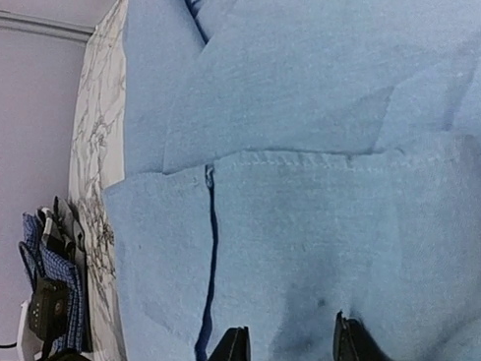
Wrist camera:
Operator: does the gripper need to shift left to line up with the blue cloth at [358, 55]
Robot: No.
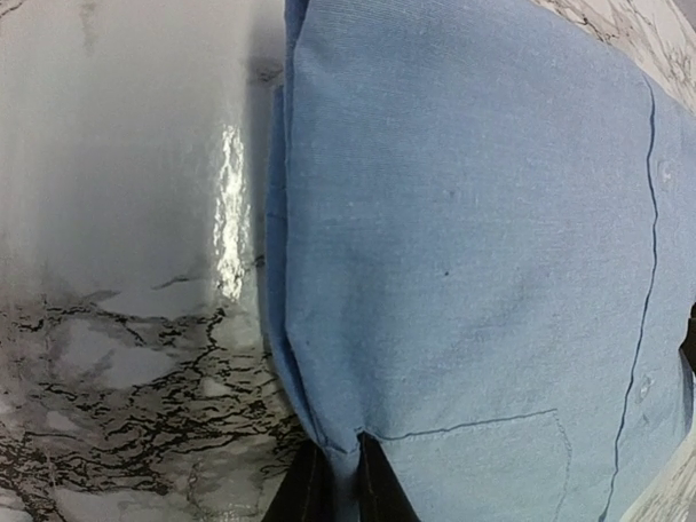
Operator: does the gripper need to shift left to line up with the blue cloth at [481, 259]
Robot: No.
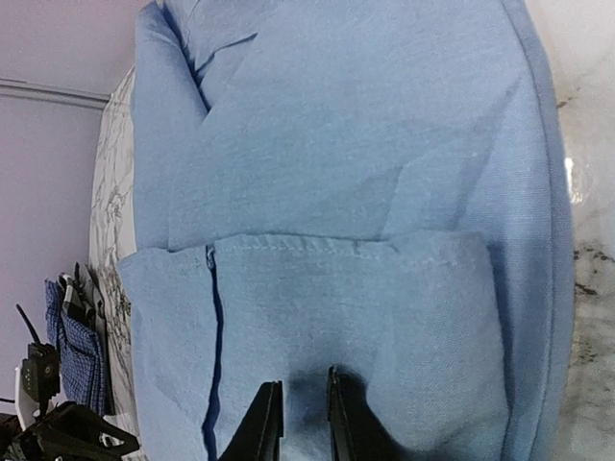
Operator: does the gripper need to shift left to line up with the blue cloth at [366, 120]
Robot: No.
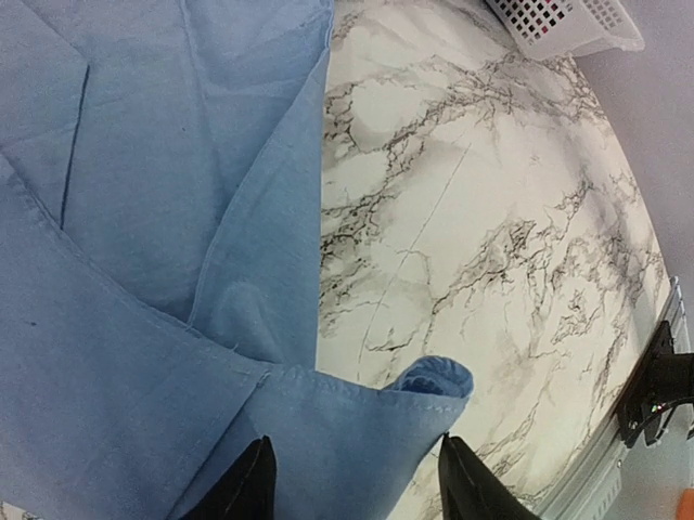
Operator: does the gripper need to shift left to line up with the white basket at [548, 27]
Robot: No.
